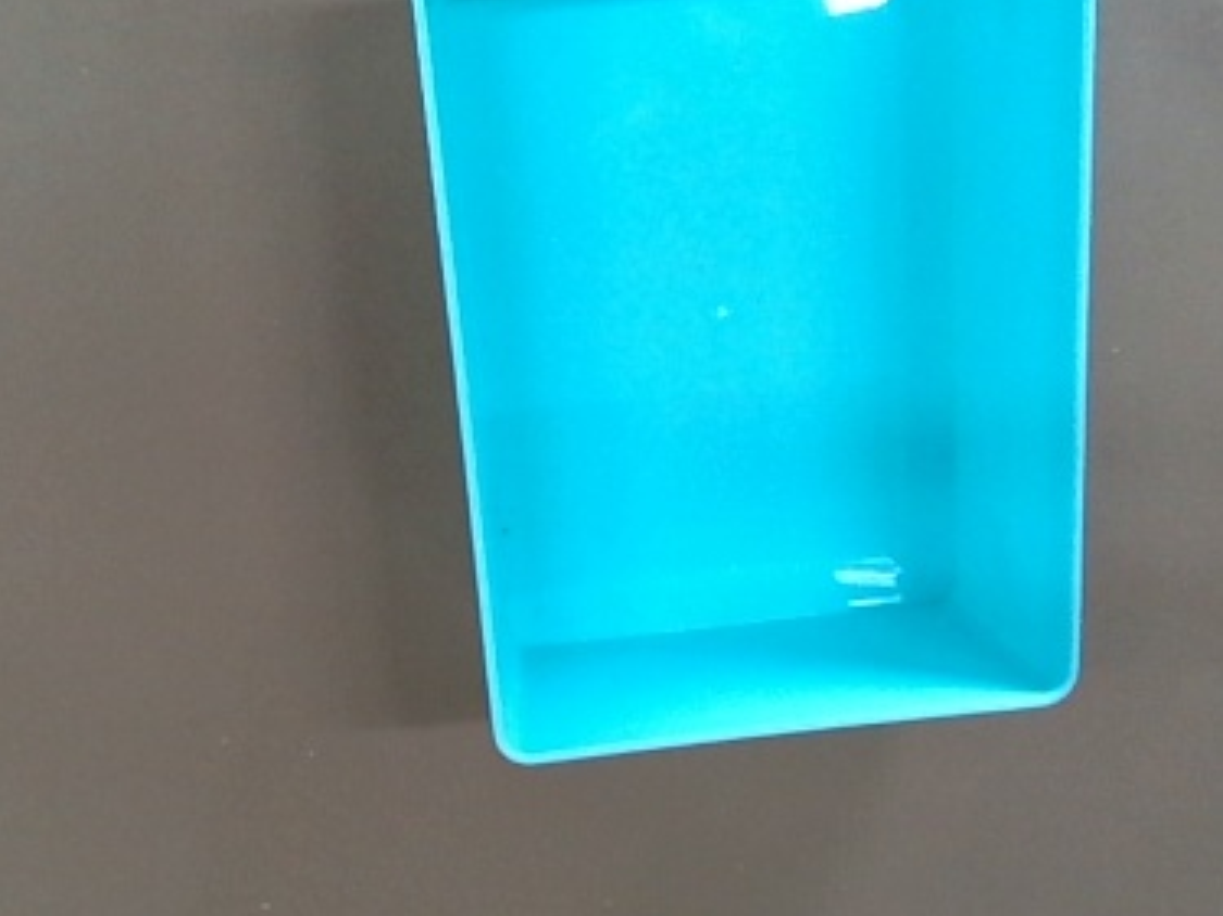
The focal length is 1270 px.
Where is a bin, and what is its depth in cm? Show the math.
Pixel: (1012, 304)
Edge pixels: (456, 347), (1092, 279)
Apparent size = sqrt((1092 - 456)^2 + (347 - 279)^2) = 640 px
Real size: about 26.0 cm
Depth = focal length * real size / apparent size = 1270 * 26.0 / 640 = 51.6 cm
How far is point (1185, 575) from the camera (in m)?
0.609
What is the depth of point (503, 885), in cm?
64.4
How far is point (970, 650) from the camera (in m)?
0.556
